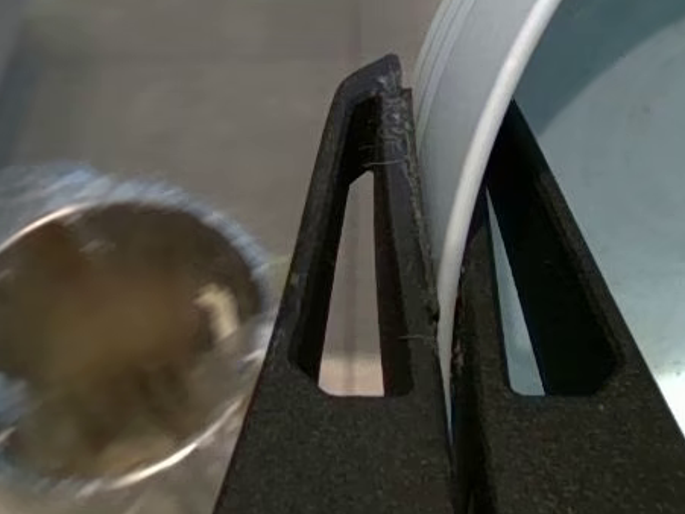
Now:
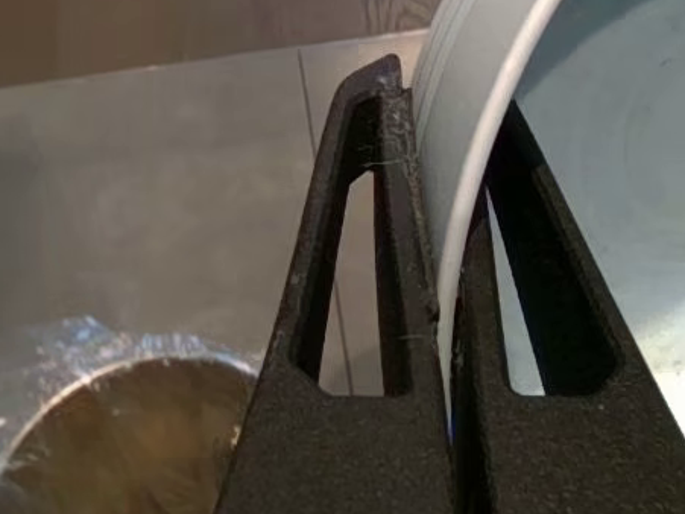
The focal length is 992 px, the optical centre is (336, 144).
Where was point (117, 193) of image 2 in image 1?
[159, 94]
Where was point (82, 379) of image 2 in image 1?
[62, 210]
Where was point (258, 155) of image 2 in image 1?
[300, 73]
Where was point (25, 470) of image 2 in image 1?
out of view
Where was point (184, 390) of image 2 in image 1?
[159, 239]
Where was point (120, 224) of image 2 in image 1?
[157, 121]
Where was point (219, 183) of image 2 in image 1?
[258, 94]
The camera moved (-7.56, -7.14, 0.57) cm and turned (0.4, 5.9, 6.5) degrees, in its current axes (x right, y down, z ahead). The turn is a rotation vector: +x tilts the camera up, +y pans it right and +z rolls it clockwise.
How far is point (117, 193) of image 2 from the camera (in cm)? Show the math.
Same point in image 1: (159, 94)
Lens distortion: small
Without the rotation = (159, 94) rotated by (-0.4, -5.9, -6.5) degrees = (47, 127)
Parallax in x = 47 - 117 = -70 px
Pixels from centre = 47 - 336 = -289 px
Depth = (focal length * move right - pixels from centre * move ahead) / parallax = (992 * (-7.56) - (-289) * 0.57) / (-70) = (-7499.52 - (-164.73)) / (-70) = -7334.79 / (-70) = 104.8 cm
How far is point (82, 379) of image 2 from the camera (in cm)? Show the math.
Same point in image 1: (62, 210)
Lens distortion: small
Without the rotation = (62, 210) rotated by (-0.4, -5.9, -6.5) degrees = (-41, 257)
Parallax in x = -41 - 82 = -123 px
Pixels from centre = -41 - 336 = -377 px
Depth = (focal length * move right - pixels from centre * move ahead) / parallax = (992 * (-7.56) - (-377) * 0.57) / (-123) = (-7499.52 - (-214.89)) / (-123) = -7284.63 / (-123) = 59.2 cm
